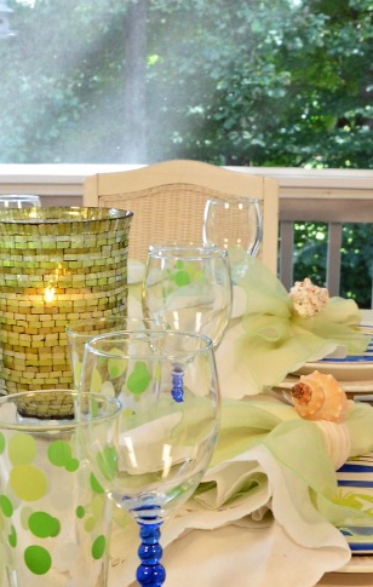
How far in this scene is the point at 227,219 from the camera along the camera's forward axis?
1.54 metres

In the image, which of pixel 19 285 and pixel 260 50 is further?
pixel 260 50

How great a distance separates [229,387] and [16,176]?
210 cm

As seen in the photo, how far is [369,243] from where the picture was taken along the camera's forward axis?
3674 millimetres

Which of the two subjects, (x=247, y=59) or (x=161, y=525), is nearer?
(x=161, y=525)

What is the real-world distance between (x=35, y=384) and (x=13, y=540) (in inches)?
19.7

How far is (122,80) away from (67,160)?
299mm

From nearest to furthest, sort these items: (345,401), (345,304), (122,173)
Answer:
(345,401)
(345,304)
(122,173)

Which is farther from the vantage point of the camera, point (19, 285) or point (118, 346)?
point (19, 285)

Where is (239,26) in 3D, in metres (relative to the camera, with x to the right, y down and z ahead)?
(0.16, -0.80, 3.40)

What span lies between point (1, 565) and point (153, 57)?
2.86 metres

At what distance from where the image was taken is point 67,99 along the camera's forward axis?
3.50 metres

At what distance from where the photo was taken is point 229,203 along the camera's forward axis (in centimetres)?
155

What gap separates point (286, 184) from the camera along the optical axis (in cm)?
325

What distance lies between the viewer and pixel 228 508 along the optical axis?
0.85 meters

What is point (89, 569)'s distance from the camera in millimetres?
738

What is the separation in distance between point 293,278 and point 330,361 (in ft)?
6.99

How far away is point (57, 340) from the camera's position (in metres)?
1.21

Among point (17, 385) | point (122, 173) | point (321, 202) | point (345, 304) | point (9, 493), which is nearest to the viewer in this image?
point (9, 493)

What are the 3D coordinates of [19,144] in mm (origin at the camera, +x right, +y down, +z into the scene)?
(-515, -460, 3514)

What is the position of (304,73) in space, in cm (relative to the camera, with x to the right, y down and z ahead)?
(35, -66, 338)

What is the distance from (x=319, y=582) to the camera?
80 centimetres

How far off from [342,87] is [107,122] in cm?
72
